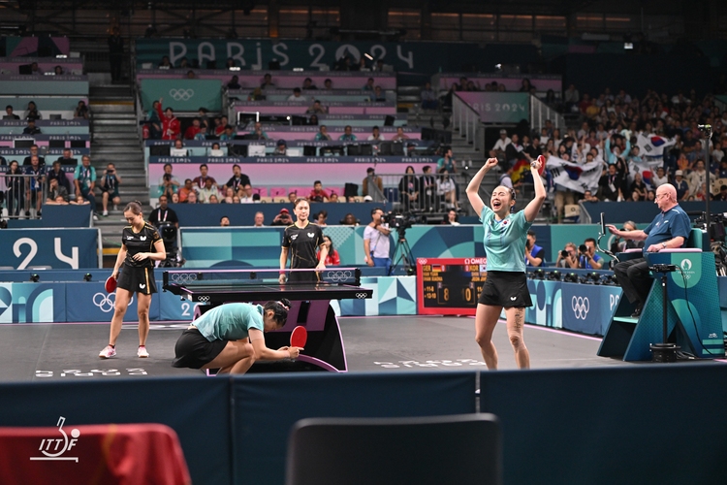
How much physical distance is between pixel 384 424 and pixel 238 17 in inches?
1356

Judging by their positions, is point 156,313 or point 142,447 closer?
point 142,447

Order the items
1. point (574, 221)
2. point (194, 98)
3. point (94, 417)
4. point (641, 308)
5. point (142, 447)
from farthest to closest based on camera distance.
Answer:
point (194, 98), point (574, 221), point (641, 308), point (94, 417), point (142, 447)

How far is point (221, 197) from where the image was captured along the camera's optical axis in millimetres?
19984

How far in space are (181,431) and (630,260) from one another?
291 inches

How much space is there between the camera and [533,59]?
3359 centimetres

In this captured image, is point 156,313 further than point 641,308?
Yes

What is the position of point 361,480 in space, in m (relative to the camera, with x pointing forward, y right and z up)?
(3.13, -0.01, -0.85)

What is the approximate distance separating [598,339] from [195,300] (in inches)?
276

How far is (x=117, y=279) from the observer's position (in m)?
11.0

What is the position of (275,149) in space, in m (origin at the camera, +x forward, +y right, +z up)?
(22.53, -2.25, 2.37)

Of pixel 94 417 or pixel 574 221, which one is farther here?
pixel 574 221

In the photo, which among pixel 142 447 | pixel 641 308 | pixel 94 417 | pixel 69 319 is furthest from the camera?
pixel 69 319

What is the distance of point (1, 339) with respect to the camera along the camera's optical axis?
520 inches

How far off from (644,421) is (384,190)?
1666 cm

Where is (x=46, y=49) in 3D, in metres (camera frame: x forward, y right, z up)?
(27.77, -10.02, 6.08)

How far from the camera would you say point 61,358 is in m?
11.1

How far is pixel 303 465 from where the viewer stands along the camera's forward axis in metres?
3.02

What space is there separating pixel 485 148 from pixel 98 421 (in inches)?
905

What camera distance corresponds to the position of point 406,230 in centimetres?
1886

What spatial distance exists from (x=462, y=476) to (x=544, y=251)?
55.7ft

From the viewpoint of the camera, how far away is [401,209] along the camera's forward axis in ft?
67.1

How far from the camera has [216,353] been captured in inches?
315
